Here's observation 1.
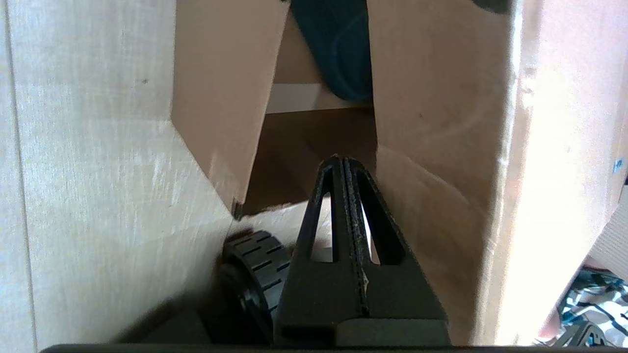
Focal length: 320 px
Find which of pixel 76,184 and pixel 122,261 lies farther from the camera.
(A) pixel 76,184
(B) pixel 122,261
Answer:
B
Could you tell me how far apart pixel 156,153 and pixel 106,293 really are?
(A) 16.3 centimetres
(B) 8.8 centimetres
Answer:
A
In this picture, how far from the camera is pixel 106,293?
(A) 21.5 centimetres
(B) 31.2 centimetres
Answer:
B
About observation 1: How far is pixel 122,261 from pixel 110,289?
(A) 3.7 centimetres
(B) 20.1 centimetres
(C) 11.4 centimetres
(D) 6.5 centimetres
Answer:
A
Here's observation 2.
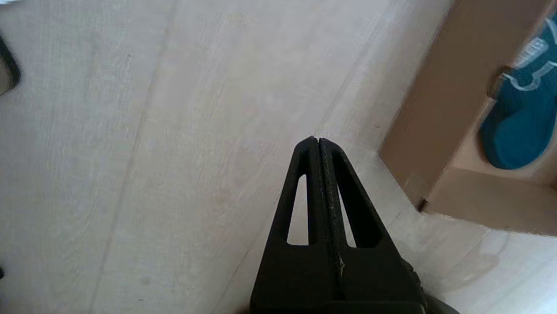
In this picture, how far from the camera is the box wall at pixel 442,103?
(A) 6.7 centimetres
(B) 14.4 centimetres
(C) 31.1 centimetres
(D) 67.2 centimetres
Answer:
C
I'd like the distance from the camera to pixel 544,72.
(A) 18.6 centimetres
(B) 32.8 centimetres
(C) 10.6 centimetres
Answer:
B
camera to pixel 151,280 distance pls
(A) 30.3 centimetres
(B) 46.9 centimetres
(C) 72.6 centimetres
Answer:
B
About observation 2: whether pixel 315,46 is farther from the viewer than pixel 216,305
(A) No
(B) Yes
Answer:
A
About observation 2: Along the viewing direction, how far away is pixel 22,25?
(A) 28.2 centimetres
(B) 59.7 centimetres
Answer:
A
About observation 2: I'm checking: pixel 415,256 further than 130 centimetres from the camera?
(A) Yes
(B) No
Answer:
B
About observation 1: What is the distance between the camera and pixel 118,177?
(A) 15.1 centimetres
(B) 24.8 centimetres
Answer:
B
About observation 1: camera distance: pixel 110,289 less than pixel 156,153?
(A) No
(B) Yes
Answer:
A
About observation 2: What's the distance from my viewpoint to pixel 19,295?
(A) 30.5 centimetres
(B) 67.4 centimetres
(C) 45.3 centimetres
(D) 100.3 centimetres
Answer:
C
